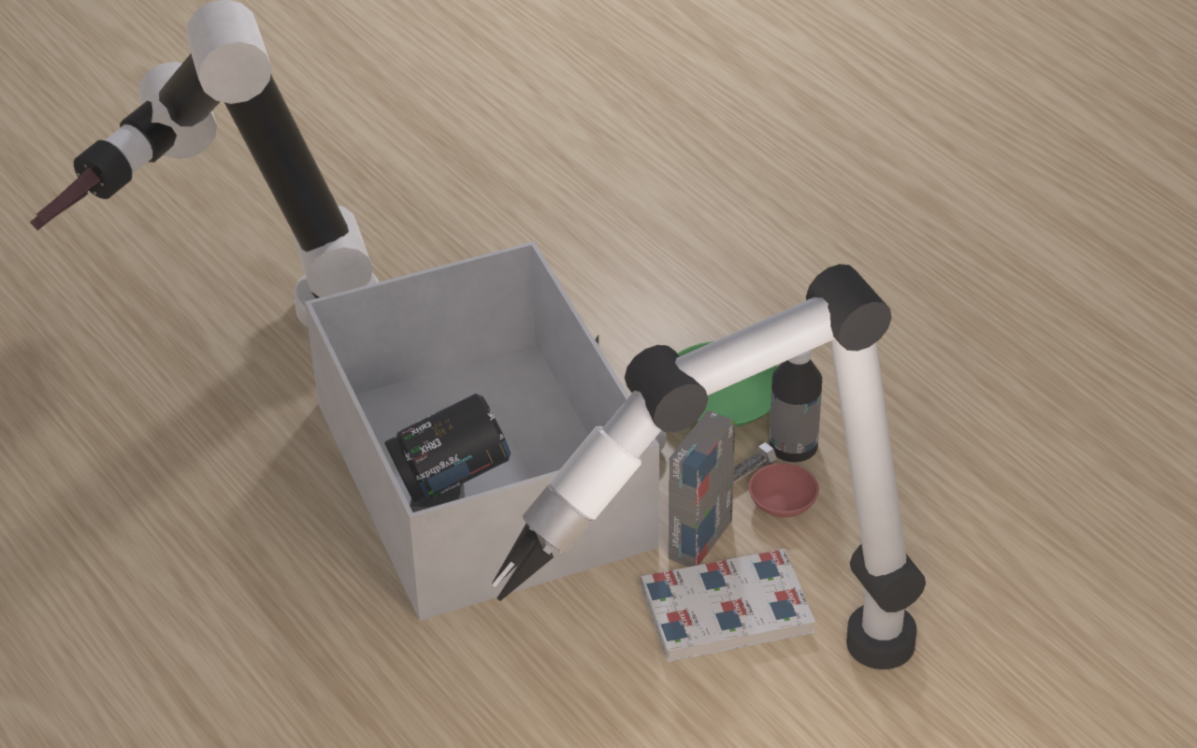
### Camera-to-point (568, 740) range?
2.61 m.

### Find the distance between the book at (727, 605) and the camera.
2.73 m.

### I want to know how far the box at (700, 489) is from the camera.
2.72 m.

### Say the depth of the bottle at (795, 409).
2.87 m.

